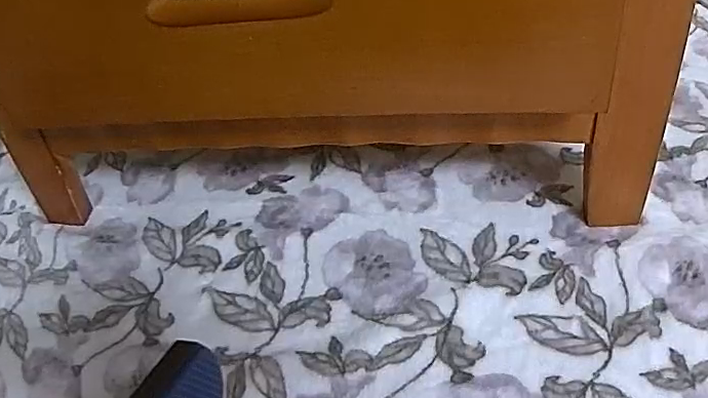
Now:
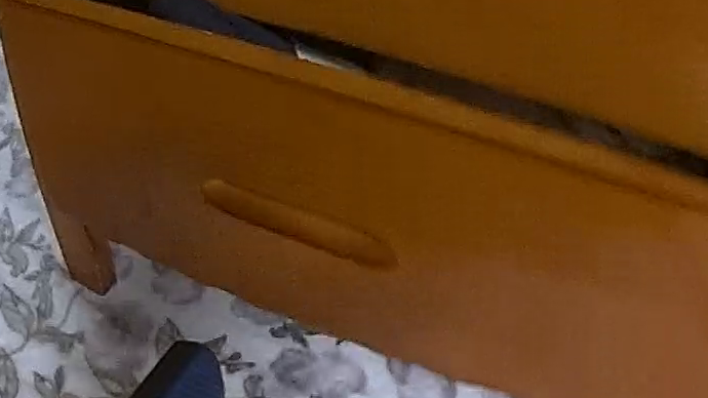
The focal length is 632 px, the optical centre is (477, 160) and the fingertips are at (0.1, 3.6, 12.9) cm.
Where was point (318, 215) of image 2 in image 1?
out of view
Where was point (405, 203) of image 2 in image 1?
out of view
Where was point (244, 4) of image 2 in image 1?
out of view
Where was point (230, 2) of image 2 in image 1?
out of view
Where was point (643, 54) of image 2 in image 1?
out of view
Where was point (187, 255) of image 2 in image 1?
[150, 100]
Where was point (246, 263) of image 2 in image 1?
[203, 70]
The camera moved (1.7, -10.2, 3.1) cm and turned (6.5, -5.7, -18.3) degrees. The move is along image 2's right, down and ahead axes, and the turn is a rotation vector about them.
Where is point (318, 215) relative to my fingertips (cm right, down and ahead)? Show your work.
In image 1: out of view, so can't triangulate
Depth by eye ≈ 28.0 cm
Right of the camera ≈ -7.2 cm
Down from the camera ≈ 2.5 cm
Offset = (right, down, depth) − fingertips = (-7.2, 2.5, 28.0) − (0.1, 3.6, 12.9) = (-7.3, -1.1, 15.1) cm
Between the fingers? no
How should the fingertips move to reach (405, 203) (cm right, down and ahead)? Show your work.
In image 1: out of view, so can't triangulate
Depth by eye ≈ 25.5 cm
Right of the camera = (x − centre x) × depth ÷ focal length = (405 − 477) × 25.5 ÷ 632 = -2.9 cm
Down from the camera = (y − centre y) × depth ÷ focal length = (203 − 160) × 25.5 ÷ 632 = 1.7 cm
Offset = (right, down, depth) − fingertips = (-2.9, 1.7, 25.5) − (0.1, 3.6, 12.9) = (-3.0, -1.9, 12.6) cm
Between the fingers? no
